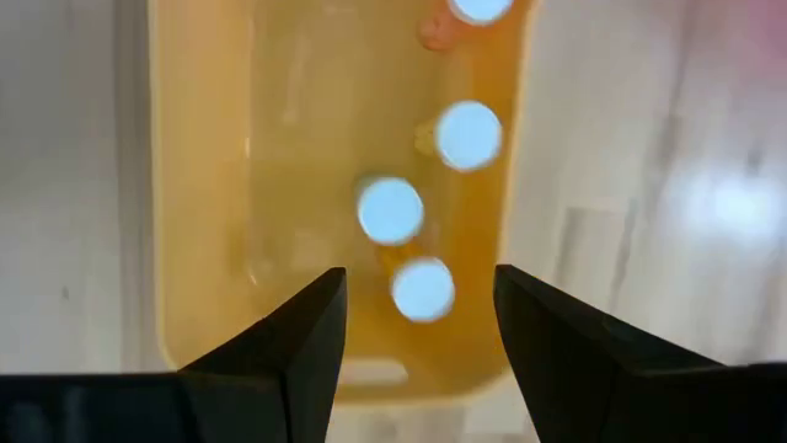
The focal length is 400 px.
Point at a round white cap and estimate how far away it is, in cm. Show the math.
Pixel: (389, 202)
Edges: (391, 177), (391, 244)
Apparent span = 244 − 177 = 67 px
Actual span ≈ 2.7 cm
Distance from the camera = focal length × actual span ÷ apparent span = 400 × 2.7 ÷ 67 = 16.1 cm
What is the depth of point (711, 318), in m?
0.277
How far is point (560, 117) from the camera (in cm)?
23.4
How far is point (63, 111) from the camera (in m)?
0.192
